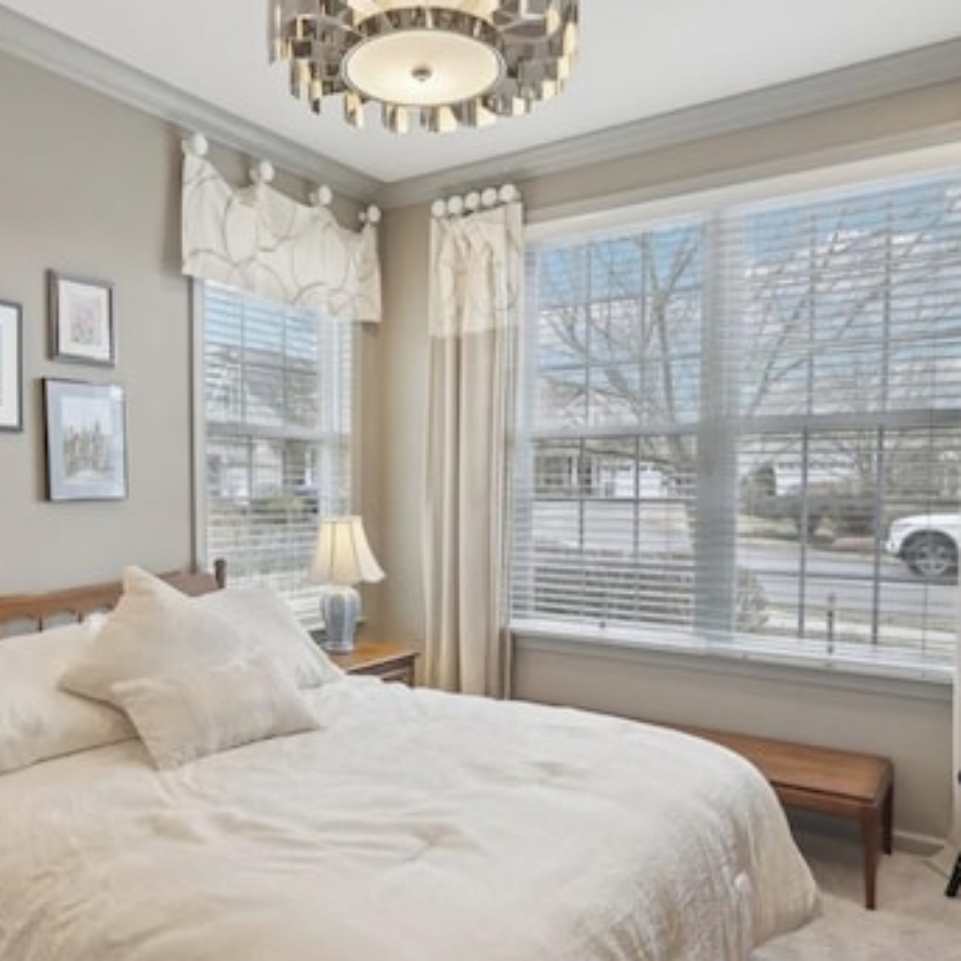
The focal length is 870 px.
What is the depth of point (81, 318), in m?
3.121
